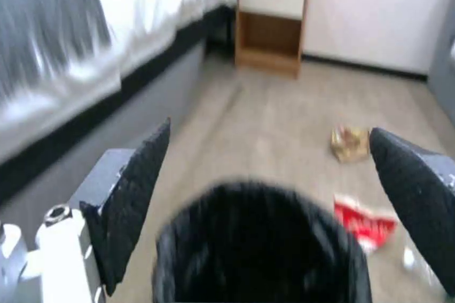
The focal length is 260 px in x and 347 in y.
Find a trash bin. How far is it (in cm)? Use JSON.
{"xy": [252, 242], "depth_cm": 44.3}
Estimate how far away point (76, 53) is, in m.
0.514
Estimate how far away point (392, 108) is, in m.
1.386
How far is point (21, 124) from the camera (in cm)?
44.1
